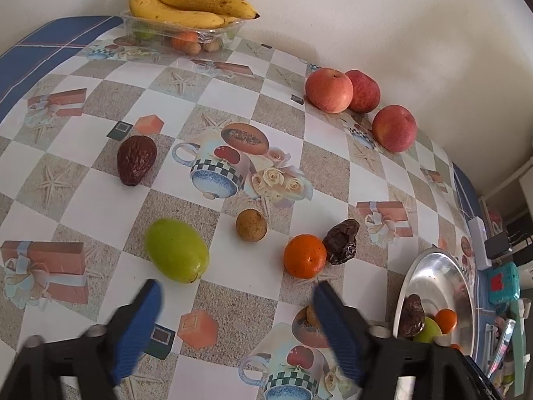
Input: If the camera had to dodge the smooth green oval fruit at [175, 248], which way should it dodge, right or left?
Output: right
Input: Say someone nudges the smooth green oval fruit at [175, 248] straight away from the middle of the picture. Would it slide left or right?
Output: left
